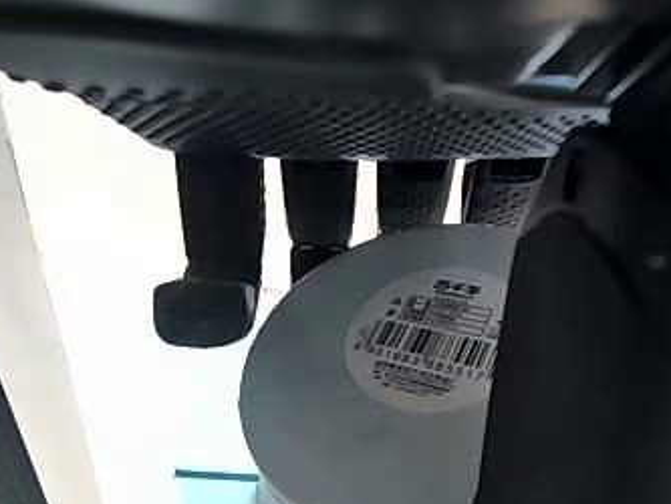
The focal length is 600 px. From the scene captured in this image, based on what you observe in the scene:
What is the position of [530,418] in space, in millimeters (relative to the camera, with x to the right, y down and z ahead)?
(19, 16, 56)

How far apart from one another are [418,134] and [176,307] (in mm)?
70

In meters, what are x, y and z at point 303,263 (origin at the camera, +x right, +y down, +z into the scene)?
(-0.008, 0.003, 0.152)

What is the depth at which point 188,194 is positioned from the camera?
130 millimetres

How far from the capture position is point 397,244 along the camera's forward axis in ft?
0.38

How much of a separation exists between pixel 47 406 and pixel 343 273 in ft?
1.02

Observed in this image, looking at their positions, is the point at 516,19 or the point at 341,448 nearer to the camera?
the point at 516,19

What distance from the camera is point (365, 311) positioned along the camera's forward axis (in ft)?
0.35

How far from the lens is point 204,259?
0.13m

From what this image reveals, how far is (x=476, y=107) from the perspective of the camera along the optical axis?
0.07 metres

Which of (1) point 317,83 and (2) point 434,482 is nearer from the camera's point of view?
(1) point 317,83

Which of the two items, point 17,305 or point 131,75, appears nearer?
point 131,75

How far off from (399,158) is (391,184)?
0.136 feet

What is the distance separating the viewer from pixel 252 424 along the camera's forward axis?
0.10m

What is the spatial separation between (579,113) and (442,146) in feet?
0.09

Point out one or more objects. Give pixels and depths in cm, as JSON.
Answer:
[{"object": "barcode label", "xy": [422, 335], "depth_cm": 9.8}]

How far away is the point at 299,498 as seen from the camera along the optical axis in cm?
8.7

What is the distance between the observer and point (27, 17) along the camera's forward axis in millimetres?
52
